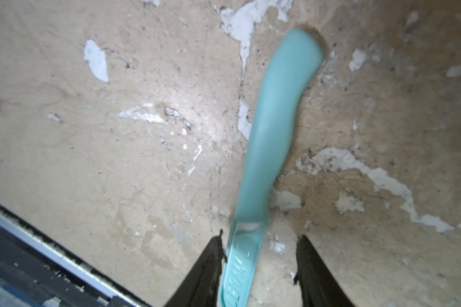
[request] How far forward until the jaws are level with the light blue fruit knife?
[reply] 1.4 cm.
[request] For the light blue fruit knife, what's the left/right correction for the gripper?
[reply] Right: 0.4 cm.
